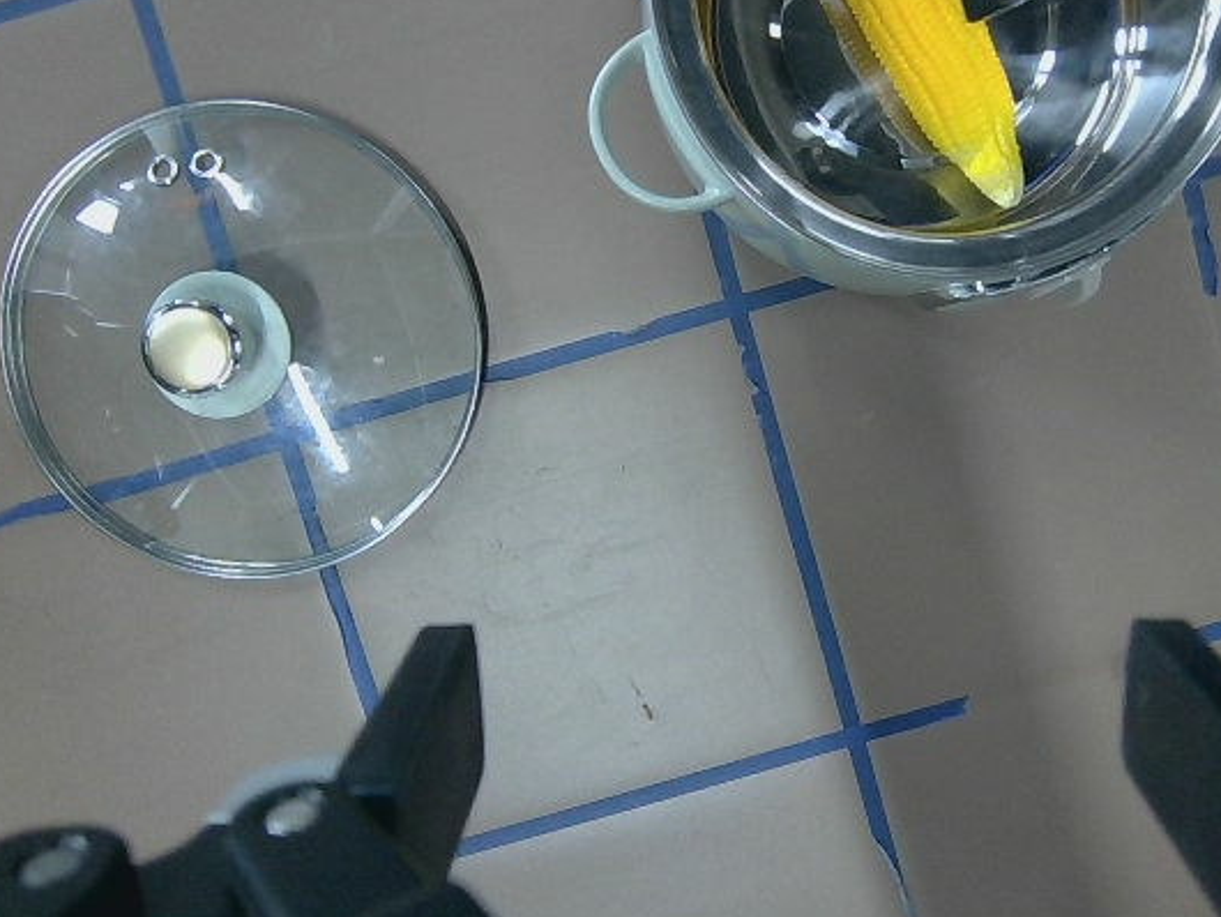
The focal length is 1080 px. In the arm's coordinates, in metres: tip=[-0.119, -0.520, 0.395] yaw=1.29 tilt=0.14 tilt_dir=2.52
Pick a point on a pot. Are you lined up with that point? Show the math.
Pot: pixel (1127, 67)
Where the gripper would land: (730, 405)
Offset right in the picture: about 0.172 m
Offset up in the picture: about 0.151 m
Picture right, in the arm's axes = (cos(yaw), sin(yaw)) = (cos(1.29), sin(1.29)) = (0.277, 0.961)
Picture up, in the arm's axes = (-sin(yaw), cos(yaw)) = (-0.961, 0.277)
Move = offset right * picture right + offset up * picture up = 0.172 * (0.277, 0.961) + 0.151 * (-0.961, 0.277) = (-0.097, 0.207) m
Goal = tip + move = (-0.119, -0.520) + (-0.097, 0.207) = (-0.216, -0.313) m
Length of the move = sqrt((-0.097)^2 + 0.207^2) = 0.229 m
Lined up (within 0.02 m)? 0.229 >= 0.02, so no
